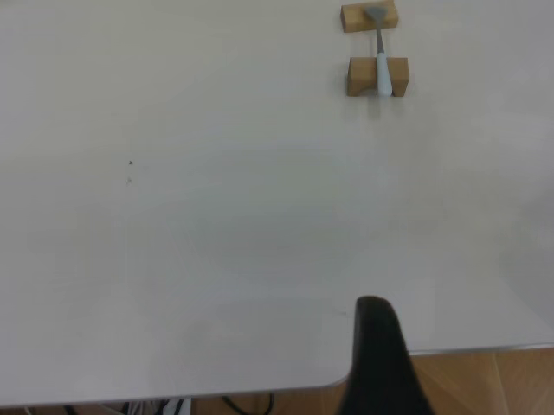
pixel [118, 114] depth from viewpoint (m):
0.58
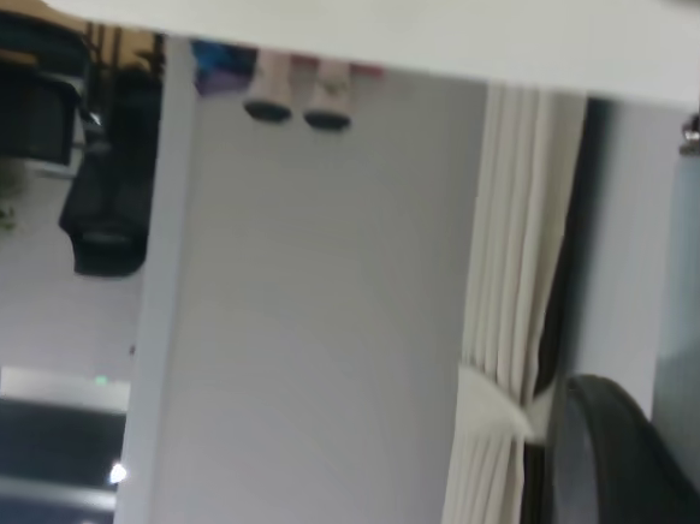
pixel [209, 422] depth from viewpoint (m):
1.35
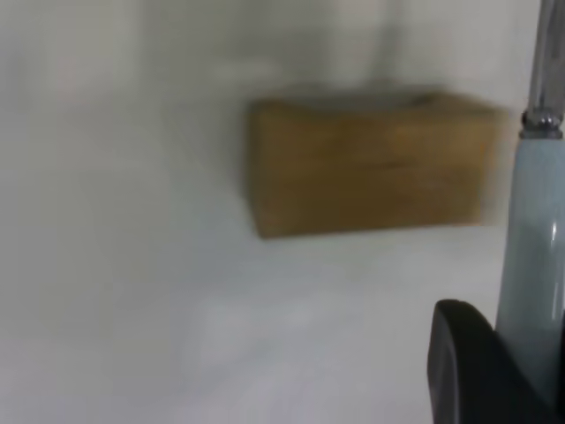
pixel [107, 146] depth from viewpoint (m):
0.16
